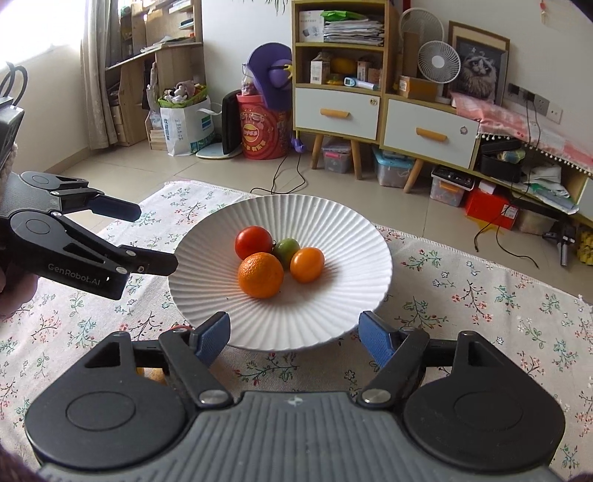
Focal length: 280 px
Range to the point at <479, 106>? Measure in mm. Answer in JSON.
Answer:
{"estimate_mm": 729}
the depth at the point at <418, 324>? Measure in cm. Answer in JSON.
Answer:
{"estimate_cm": 24}
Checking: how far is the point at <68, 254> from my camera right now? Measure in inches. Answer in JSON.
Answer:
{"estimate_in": 4}
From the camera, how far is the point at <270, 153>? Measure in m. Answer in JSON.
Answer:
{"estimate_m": 1.30}
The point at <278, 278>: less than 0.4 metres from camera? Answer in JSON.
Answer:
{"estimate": true}
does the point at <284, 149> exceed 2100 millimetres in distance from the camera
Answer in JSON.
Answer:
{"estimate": false}
